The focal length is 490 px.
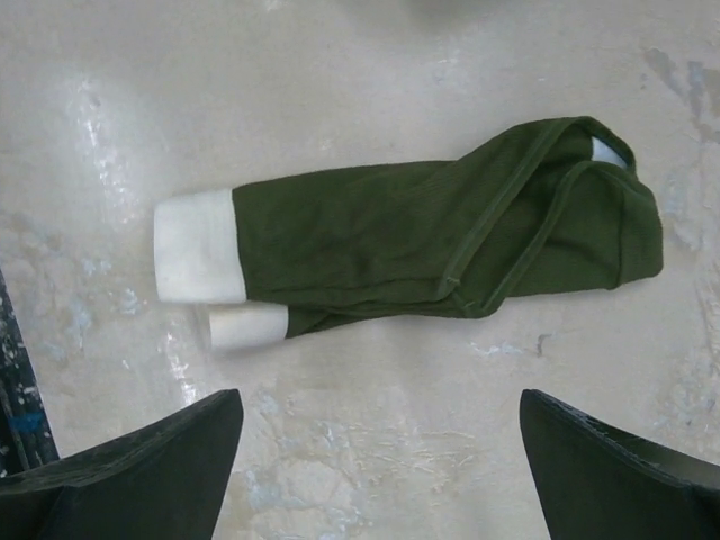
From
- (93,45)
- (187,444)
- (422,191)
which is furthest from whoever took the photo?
(93,45)

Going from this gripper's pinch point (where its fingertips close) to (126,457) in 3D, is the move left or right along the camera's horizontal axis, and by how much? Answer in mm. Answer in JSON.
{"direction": "left", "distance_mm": 46}

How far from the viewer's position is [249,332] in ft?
0.76

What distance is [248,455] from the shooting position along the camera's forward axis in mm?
255

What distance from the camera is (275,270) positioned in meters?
0.23

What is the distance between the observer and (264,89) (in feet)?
0.84

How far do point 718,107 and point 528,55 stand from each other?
0.12 meters

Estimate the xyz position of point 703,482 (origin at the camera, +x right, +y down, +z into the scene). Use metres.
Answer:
(0.051, 0.031, 0.068)

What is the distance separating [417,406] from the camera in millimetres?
261

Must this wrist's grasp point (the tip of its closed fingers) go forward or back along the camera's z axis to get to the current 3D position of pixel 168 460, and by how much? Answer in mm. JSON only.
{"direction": "back", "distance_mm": 51}

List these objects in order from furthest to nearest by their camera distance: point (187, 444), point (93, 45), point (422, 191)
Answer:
point (93, 45) → point (422, 191) → point (187, 444)

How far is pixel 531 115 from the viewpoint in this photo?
268mm

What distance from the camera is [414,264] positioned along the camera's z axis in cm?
23.7

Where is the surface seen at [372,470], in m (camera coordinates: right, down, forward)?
(0.007, 0.107, 0.259)

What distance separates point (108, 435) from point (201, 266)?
0.350 feet

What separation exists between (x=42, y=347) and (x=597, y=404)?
296 millimetres

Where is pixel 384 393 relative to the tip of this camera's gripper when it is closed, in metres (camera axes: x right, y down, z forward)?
(0.007, 0.028, 0.114)

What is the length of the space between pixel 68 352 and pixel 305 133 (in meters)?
0.16

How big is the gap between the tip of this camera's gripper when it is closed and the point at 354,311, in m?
0.10

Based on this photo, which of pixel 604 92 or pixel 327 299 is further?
pixel 604 92

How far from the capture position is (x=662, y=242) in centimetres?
24.6

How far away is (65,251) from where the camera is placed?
24.9 cm

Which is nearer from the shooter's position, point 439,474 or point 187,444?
point 187,444

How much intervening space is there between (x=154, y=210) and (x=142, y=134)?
0.05 metres

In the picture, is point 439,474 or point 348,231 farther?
point 439,474

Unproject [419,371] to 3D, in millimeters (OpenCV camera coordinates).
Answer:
(32, 55, 261)

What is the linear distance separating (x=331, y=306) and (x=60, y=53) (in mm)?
185
